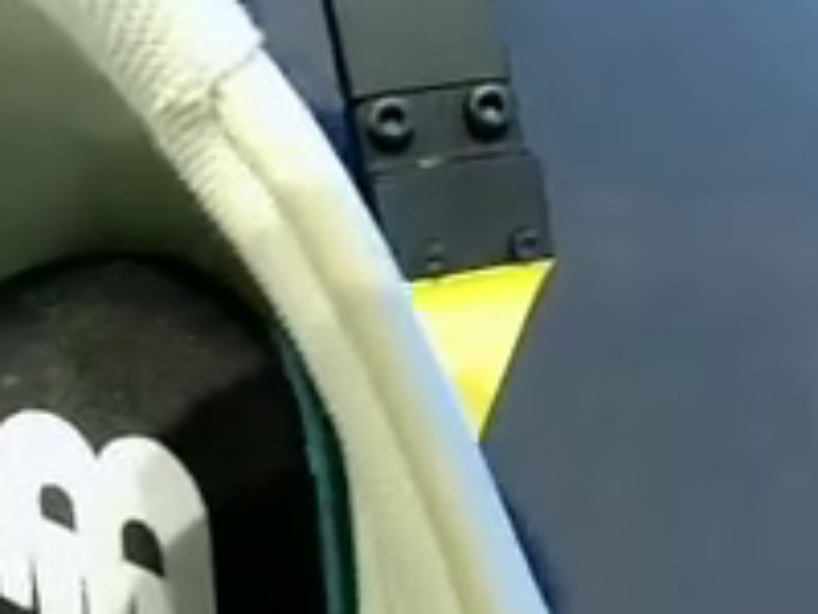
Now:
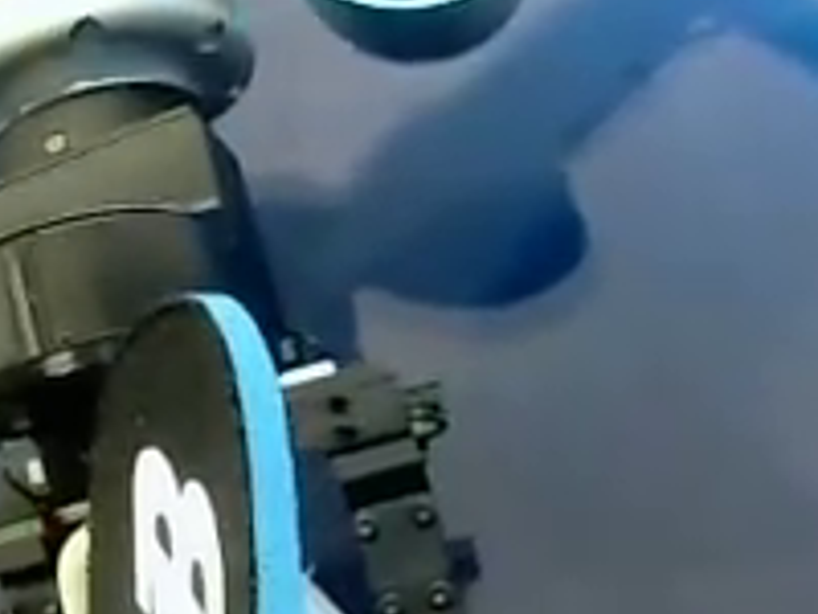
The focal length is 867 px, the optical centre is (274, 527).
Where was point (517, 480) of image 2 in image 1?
[507, 37]
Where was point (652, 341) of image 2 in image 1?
out of view
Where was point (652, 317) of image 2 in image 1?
out of view
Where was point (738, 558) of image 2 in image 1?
out of view
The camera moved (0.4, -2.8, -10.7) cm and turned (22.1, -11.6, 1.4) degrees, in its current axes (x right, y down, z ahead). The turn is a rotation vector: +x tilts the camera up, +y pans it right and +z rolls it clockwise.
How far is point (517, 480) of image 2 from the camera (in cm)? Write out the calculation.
In image 1: (507, 37)
Lens distortion: too large to triangulate
Estimated depth ~ 29.5 cm
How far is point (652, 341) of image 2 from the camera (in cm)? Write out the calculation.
In image 1: out of view, so can't triangulate
Estimated depth ~ 31.1 cm
